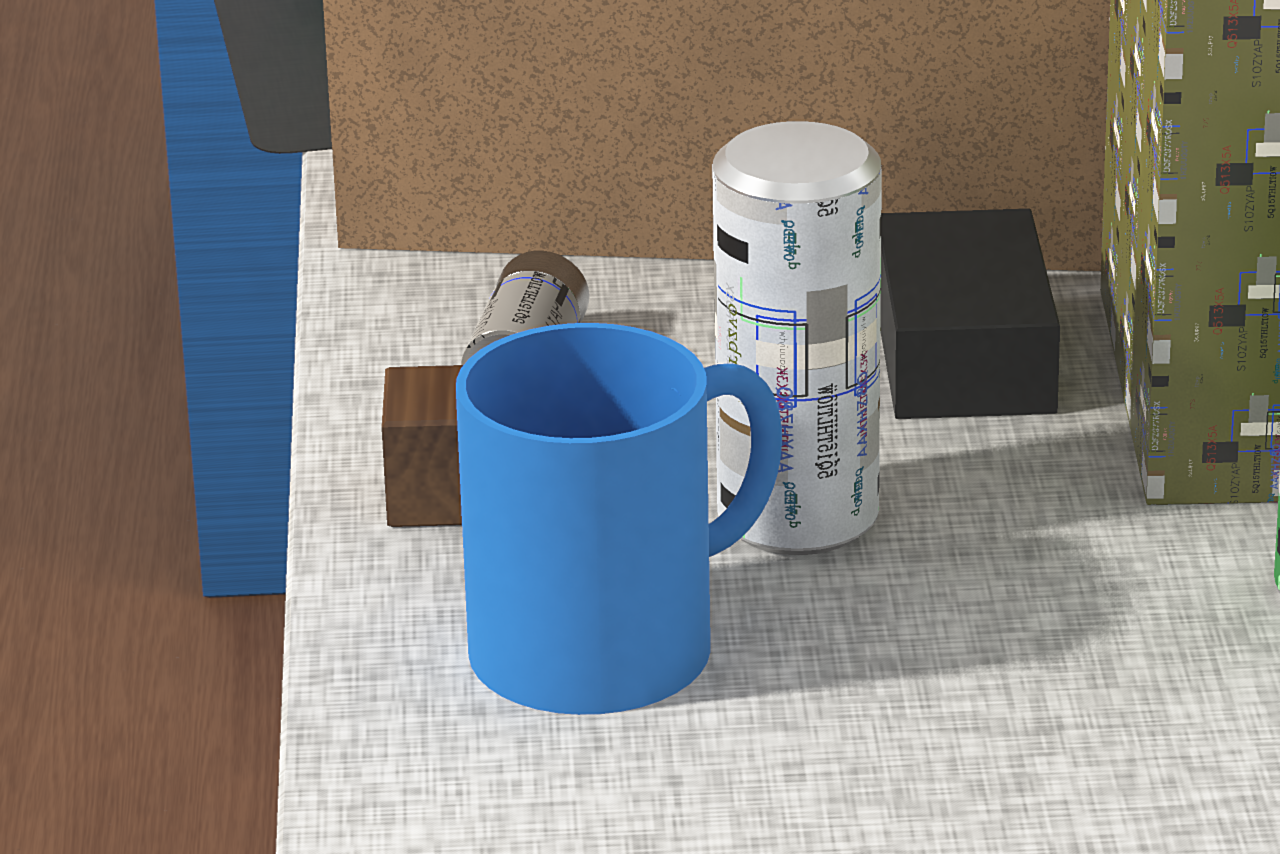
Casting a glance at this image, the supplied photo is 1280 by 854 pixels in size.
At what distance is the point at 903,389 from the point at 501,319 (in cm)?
13.9

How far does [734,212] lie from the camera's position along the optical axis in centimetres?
135.6

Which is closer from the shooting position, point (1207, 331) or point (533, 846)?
point (533, 846)

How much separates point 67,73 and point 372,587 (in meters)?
2.71

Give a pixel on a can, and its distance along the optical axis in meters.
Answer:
(801, 325), 1.365 meters

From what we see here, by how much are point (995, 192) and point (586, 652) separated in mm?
326

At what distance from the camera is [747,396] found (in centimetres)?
135.6

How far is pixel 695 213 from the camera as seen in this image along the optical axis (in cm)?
158.7

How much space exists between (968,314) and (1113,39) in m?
0.11

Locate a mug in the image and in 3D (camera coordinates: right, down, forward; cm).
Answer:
(597, 512), at (-1.3, 2.5, 129.6)

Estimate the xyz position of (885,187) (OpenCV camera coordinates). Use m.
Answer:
(0.089, -0.087, 1.573)

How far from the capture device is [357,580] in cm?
140.3

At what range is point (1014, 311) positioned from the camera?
1.48 metres

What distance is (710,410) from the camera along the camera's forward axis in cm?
149.7

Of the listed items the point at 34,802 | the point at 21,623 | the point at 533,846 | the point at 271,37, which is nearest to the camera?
the point at 533,846

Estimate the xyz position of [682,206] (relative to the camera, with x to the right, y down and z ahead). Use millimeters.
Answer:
(15, -80, 1586)

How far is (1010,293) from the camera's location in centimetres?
149.2

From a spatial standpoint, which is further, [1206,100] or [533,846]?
[1206,100]

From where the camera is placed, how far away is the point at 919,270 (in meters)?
1.51
